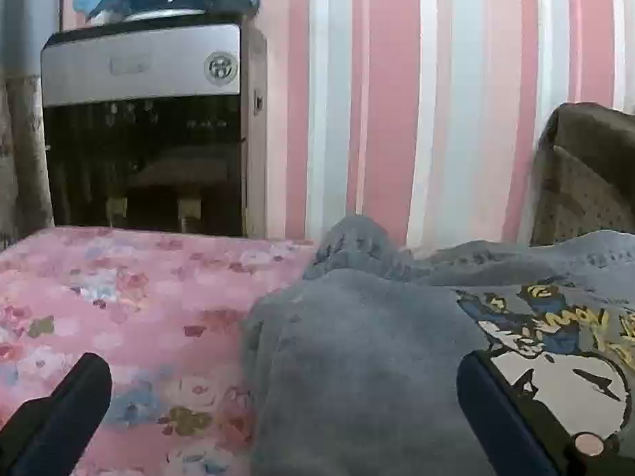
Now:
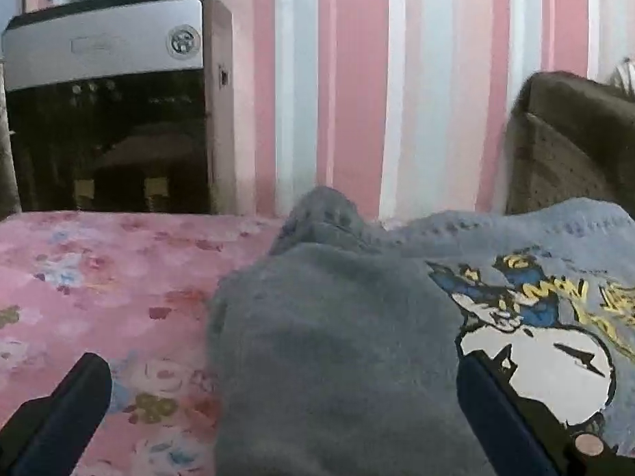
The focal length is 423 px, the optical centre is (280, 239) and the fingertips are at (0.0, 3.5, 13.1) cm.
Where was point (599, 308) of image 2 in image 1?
[618, 336]
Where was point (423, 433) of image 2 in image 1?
[445, 449]
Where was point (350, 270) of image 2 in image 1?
[380, 296]
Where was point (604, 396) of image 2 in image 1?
[619, 419]
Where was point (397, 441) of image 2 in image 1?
[421, 455]
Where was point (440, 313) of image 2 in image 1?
[466, 338]
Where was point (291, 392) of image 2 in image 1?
[321, 408]
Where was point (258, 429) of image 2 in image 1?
[288, 442]
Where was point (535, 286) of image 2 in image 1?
[557, 315]
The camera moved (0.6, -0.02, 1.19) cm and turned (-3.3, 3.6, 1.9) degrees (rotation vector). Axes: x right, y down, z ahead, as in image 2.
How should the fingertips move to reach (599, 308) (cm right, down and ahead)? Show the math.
In image 1: (618, 336)
Lens distortion: too large to triangulate
Estimated depth ≈ 22.6 cm
Right of the camera ≈ 21.8 cm
Down from the camera ≈ 4.7 cm
Offset = (right, down, depth) − fingertips = (21.8, 4.7, 22.6) − (0.0, 3.5, 13.1) = (21.8, 1.2, 9.5) cm
Between the fingers? no
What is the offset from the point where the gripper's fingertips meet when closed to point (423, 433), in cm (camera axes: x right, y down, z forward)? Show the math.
In image 1: (445, 449)
Lens distortion: too large to triangulate
Estimated depth ≈ 14.8 cm
Right of the camera ≈ 5.7 cm
Down from the camera ≈ 7.7 cm
Offset = (right, down, depth) − fingertips = (5.7, 7.7, 14.8) − (0.0, 3.5, 13.1) = (5.7, 4.2, 1.7) cm
Between the fingers? no
